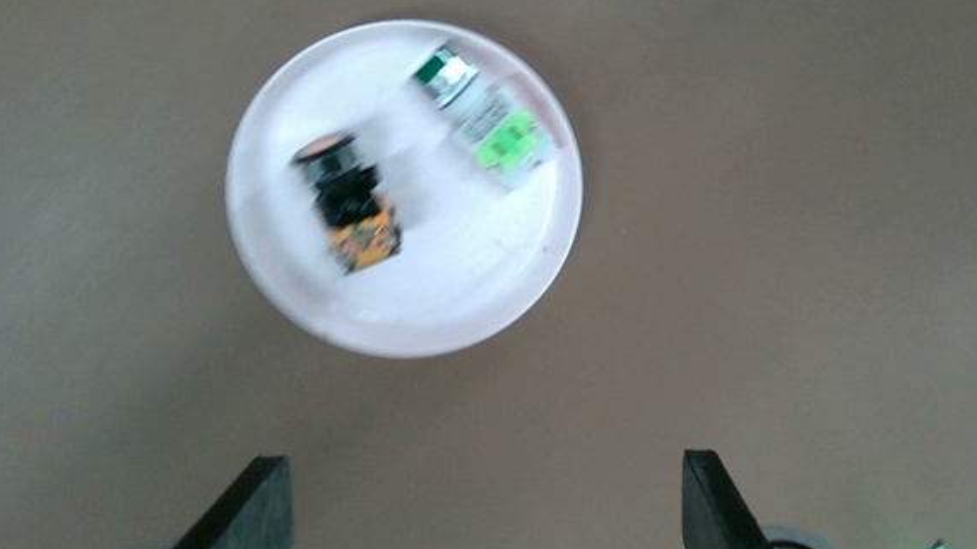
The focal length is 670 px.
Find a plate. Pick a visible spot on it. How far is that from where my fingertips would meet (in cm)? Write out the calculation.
Where the fingertips would meet: at (490, 468), depth ~ 16.4 cm
Plate: at (449, 271), depth ~ 38.6 cm
Ahead = object depth - fingertip depth = 38.6 - 16.4 = 22.2 cm
Right of the fingertips ~ -3.8 cm
Down from the fingertips ~ -3.1 cm
Distance = sqrt(ahead**2 + right**2 + down**2) = sqrt(22.2**2 + (-3.8)**2 + (-3.1)**2) = 22.7 cm
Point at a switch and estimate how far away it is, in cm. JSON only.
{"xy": [349, 209], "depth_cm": 33.7}
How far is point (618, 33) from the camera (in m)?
0.361
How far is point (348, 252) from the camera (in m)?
0.346
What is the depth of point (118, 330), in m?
0.363
